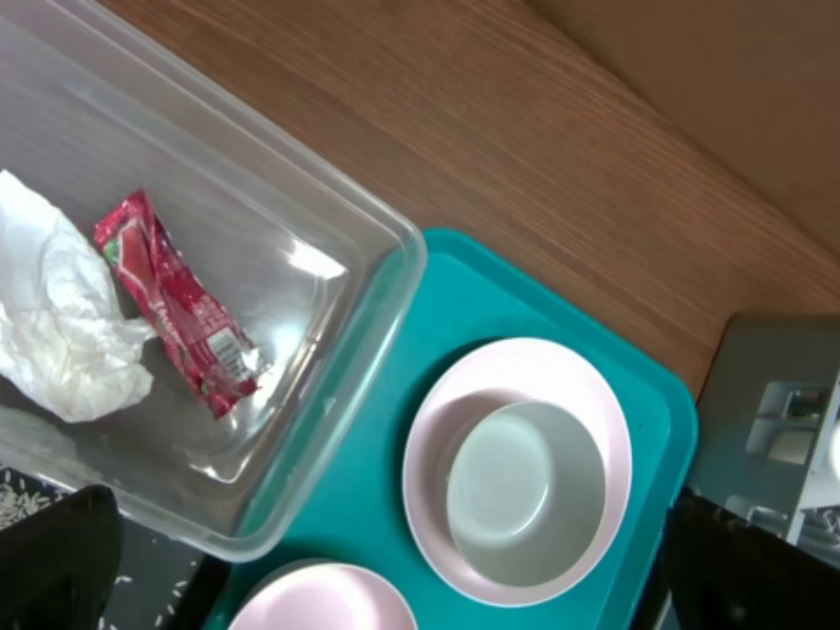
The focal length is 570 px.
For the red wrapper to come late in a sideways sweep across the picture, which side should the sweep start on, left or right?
right
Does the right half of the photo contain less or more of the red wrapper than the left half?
less
